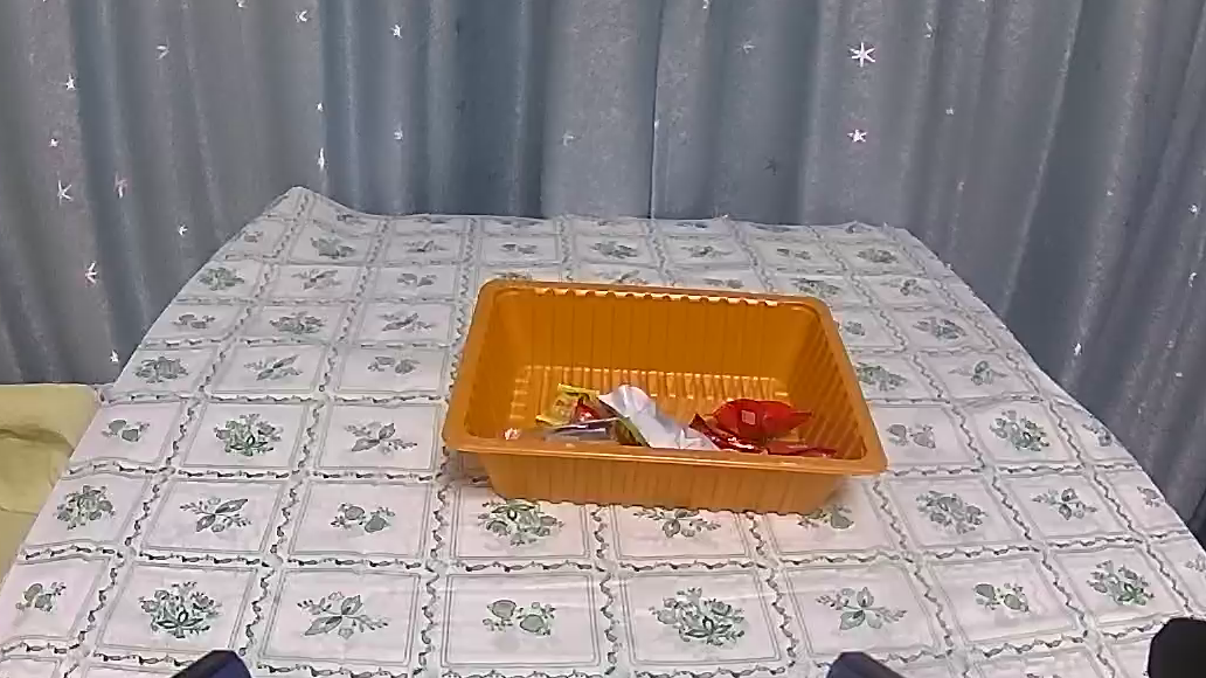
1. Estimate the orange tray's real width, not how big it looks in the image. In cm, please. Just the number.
27.2
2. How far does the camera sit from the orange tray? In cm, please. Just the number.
67.8
